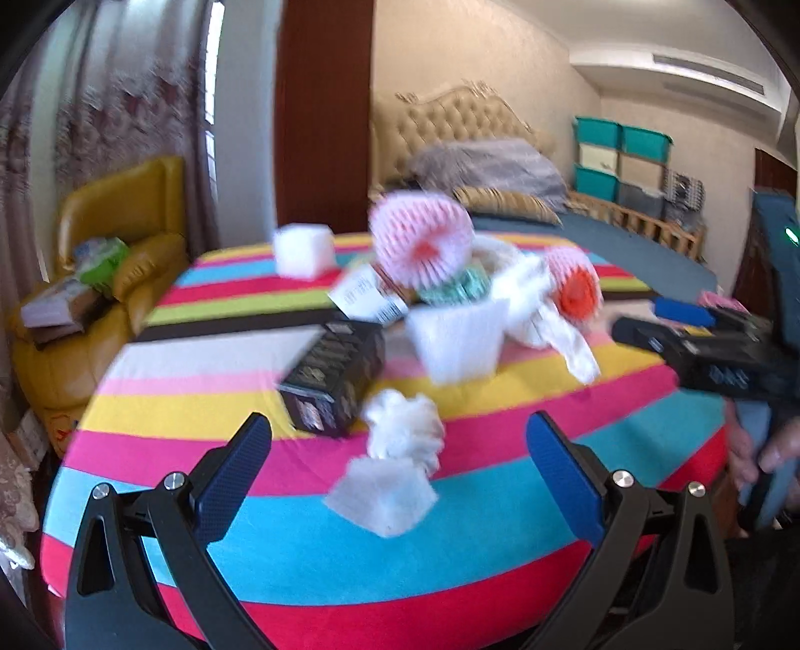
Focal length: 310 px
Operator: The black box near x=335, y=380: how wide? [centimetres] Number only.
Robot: 5.5
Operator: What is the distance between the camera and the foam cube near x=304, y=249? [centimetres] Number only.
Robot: 37.5
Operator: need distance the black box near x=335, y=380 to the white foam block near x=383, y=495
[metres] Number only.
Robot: 0.082
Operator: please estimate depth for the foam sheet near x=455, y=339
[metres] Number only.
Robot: 0.223
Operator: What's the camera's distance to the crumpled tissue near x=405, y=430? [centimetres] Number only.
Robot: 16.9
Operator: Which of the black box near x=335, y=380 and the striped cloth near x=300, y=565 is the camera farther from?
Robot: black box
